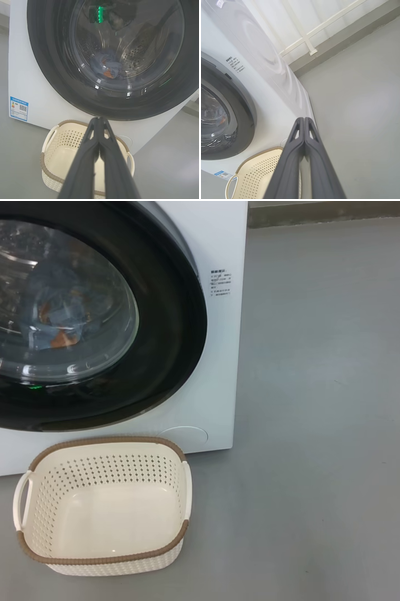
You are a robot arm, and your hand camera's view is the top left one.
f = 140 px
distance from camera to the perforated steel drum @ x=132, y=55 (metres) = 0.389
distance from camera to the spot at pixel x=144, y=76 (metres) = 0.415
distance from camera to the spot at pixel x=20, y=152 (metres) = 0.491
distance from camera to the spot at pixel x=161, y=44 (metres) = 0.357
